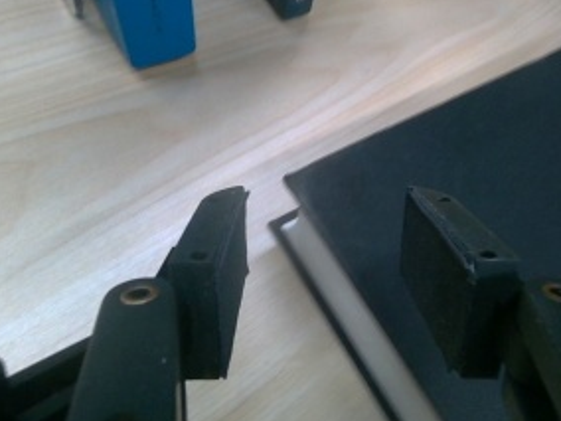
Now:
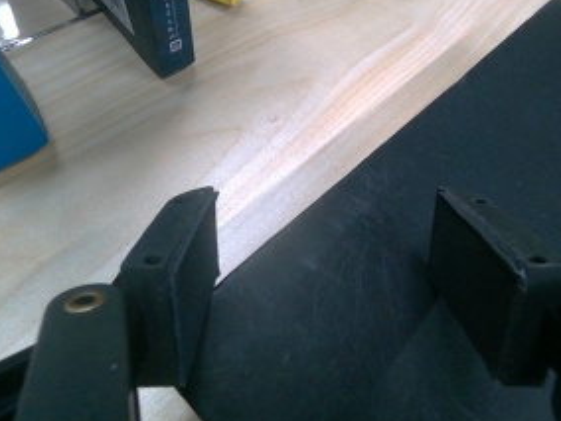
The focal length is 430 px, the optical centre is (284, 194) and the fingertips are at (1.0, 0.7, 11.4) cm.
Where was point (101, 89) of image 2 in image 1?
[233, 20]
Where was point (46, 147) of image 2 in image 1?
[191, 54]
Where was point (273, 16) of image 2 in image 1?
out of view
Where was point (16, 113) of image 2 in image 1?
[187, 19]
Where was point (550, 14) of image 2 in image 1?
out of view
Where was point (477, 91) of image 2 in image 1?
[535, 79]
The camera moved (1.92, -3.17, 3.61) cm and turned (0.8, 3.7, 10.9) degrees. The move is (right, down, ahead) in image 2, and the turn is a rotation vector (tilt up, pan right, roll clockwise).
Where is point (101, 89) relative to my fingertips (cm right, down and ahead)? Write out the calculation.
Match in image 1: (233, 20)
Lens distortion: small
Corrected for the turn = (233, 20) rotated by (-0.8, -3.7, -10.9) degrees = (173, 40)
Disparity in x = 173 - 101 = 72 px
Pixels from centre = 173 - 284 = -111 px
Depth = (focal length * move right - pixels from centre * move ahead) / disparity = (430 * 1.92 - (-111) * 3.61) / 72 = (825.6 - (-400.71)) / 72 = 1226.31 / 72 = 17.0 cm
Right of the camera = (x - centre x) * depth / focal length = (101 - 284) * 17.0 / 430 = -7.2 cm
Down from the camera = (y - centre y) * depth / focal length = (89 - 194) * 17.0 / 430 = -4.2 cm
From the fingertips = (right, down, depth) - fingertips = (-7.2, -4.2, 17.0) - (1.0, 0.7, 11.4) = (-8.2, -4.9, 5.6) cm
Between the fingers? no
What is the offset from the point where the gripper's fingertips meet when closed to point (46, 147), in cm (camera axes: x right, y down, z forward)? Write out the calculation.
Match in image 1: (191, 54)
Lens distortion: small
Corrected for the turn = (191, 54) rotated by (-0.8, -3.7, -10.9) degrees = (137, 81)
Disparity in x = 137 - 46 = 91 px
Pixels from centre = 137 - 284 = -147 px
Depth = (focal length * move right - pixels from centre * move ahead) / disparity = (430 * 1.92 - (-147) * 3.61) / 91 = (825.6 - (-530.67)) / 91 = 1356.27 / 91 = 14.9 cm
Right of the camera = (x - centre x) * depth / focal length = (46 - 284) * 14.9 / 430 = -8.2 cm
Down from the camera = (y - centre y) * depth / focal length = (147 - 194) * 14.9 / 430 = -1.6 cm
From the fingertips = (right, down, depth) - fingertips = (-8.2, -1.6, 14.9) - (1.0, 0.7, 11.4) = (-9.2, -2.3, 3.5) cm
Between the fingers? no
